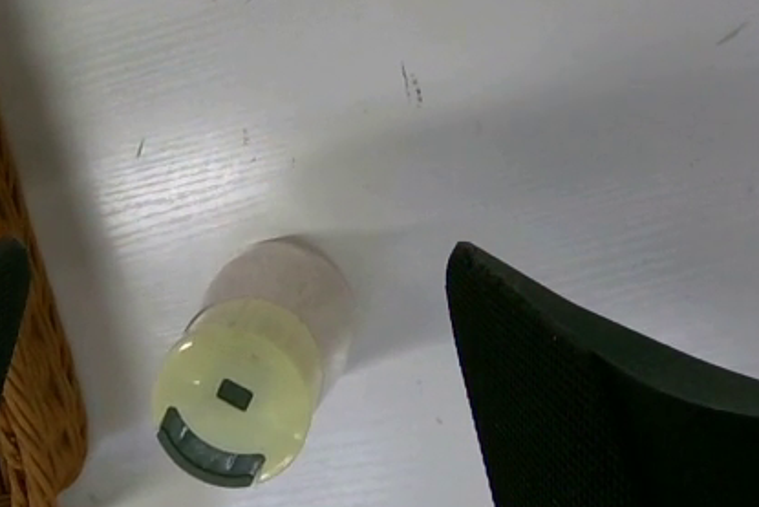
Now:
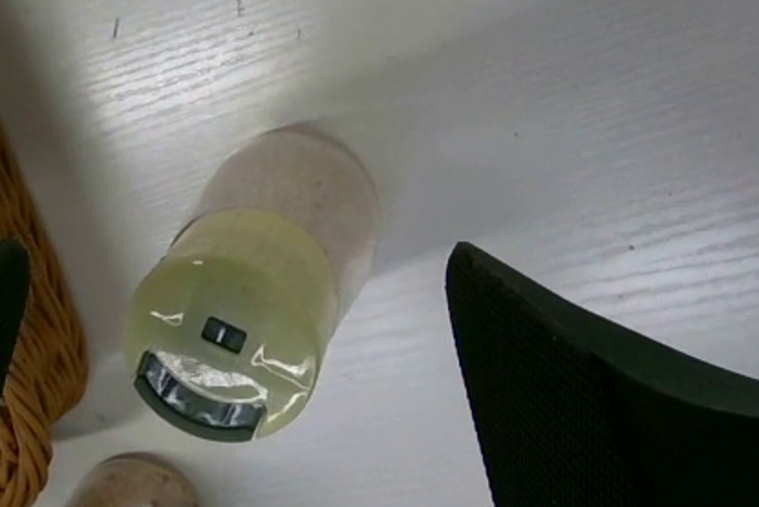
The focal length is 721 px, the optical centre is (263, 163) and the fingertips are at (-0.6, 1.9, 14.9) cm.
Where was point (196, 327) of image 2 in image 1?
[213, 387]
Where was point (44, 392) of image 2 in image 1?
[54, 461]
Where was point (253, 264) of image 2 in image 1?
[260, 337]
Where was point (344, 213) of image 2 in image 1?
[326, 311]
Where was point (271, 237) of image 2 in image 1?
[274, 318]
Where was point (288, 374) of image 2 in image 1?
[285, 429]
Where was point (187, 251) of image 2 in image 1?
[205, 327]
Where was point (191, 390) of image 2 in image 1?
[204, 442]
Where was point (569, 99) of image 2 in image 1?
[511, 226]
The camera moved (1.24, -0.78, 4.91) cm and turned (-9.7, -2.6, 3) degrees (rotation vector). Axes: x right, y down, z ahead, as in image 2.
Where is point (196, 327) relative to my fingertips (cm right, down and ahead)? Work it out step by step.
Match in image 1: (213, 387)
Lens distortion: small
With the camera's turn undone = (213, 387) rotated by (9.7, 2.6, -3) degrees = (255, 260)
Disparity in y = 260 - 327 = -67 px
Pixels from centre = 260 - 163 = 97 px
Depth = (focal length × move down - pixels from centre × move ahead) / disparity = (721 × (-0.78) - 97 × 4.91) / (-67) = (-562.38 - 476.27) / (-67) = -1038.65 / (-67) = 15.5 cm
Right of the camera = (x - centre x) × depth / focal length = (196 - 263) × 15.5 / 721 = -1.4 cm
Down from the camera = (y - centre y) × depth / focal length = (327 - 163) × 15.5 / 721 = 3.5 cm
Offset = (right, down, depth) - fingertips = (-1.4, 3.5, 15.5) - (-0.6, 1.9, 14.9) = (-0.8, 1.6, 0.6) cm
Would closing now pinch that exact spot? maybe
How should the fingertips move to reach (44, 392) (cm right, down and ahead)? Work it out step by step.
Match in image 1: (54, 461)
Lens distortion: small
With the camera's turn undone = (54, 461) rotated by (9.7, 2.6, -3) degrees = (111, 333)
Disparity in x = 111 - 44 = 67 px
Pixels from centre = 111 - 263 = -152 px
Depth = (focal length × move right - pixels from centre × move ahead) / disparity = (721 × 1.24 - (-152) × 4.91) / 67 = (894.04 - (-746.32)) / 67 = 1640.36 / 67 = 24.5 cm
Right of the camera = (x - centre x) × depth / focal length = (44 - 263) × 24.5 / 721 = -7.4 cm
Down from the camera = (y - centre y) × depth / focal length = (392 - 163) × 24.5 / 721 = 7.8 cm
Offset = (right, down, depth) - fingertips = (-7.4, 7.8, 24.5) - (-0.6, 1.9, 14.9) = (-6.8, 5.9, 9.6) cm
Would closing now pinch that exact spot? no
